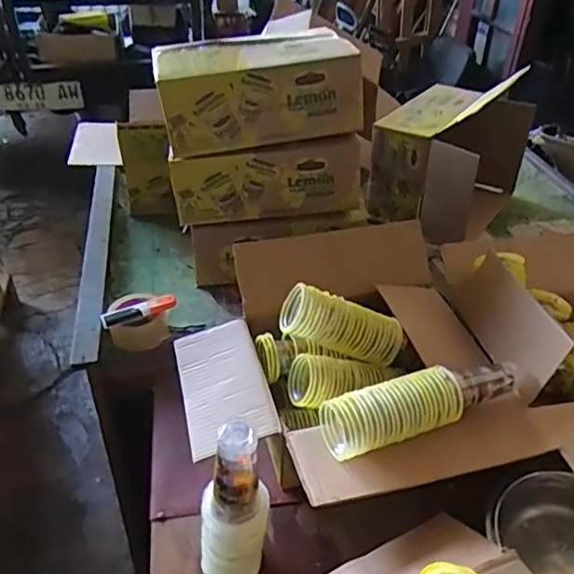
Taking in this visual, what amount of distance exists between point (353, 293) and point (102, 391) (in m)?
0.45

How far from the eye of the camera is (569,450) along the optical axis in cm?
72.2

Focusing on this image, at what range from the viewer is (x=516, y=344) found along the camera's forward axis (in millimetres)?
826

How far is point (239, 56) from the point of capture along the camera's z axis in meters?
0.99

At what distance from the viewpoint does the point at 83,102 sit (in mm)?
2666

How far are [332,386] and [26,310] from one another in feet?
5.25

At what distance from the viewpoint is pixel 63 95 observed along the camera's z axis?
2569 mm

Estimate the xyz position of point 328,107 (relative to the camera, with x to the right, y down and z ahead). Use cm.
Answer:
(7.1, -30.7, 97.7)

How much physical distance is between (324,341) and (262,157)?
37.4cm

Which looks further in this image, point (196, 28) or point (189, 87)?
point (196, 28)

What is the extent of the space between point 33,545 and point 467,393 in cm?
120.2

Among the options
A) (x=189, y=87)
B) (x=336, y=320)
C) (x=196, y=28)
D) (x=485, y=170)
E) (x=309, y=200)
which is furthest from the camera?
(x=196, y=28)

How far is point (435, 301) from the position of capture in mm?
965

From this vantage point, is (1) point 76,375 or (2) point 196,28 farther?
(2) point 196,28

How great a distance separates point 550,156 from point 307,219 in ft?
2.79

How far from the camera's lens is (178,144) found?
3.179ft

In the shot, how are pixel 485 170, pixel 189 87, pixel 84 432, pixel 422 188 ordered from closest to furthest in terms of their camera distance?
1. pixel 189 87
2. pixel 422 188
3. pixel 485 170
4. pixel 84 432

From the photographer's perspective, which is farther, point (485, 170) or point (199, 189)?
point (485, 170)

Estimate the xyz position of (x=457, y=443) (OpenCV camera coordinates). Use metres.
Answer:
(0.220, 0.202, 0.738)

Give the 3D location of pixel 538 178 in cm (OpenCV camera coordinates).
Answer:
(66.6, -28.8, 150.5)

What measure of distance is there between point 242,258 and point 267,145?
215 millimetres

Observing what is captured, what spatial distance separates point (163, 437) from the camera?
0.89 m

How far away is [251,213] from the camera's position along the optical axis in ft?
3.42
